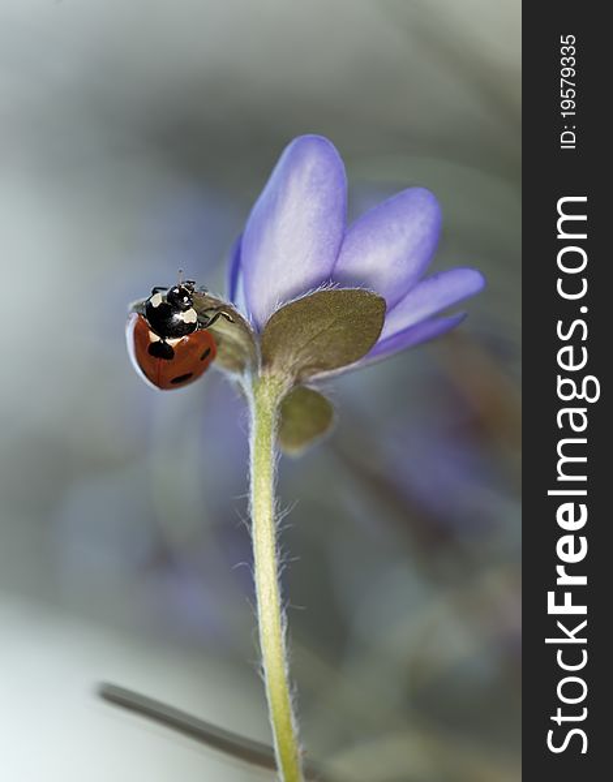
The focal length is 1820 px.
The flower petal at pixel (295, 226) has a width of 0.2 inches.
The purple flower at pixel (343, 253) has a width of 0.6 inches.
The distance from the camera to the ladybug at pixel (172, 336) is 4.6 inches.
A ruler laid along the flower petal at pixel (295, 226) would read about 0.5 inches.
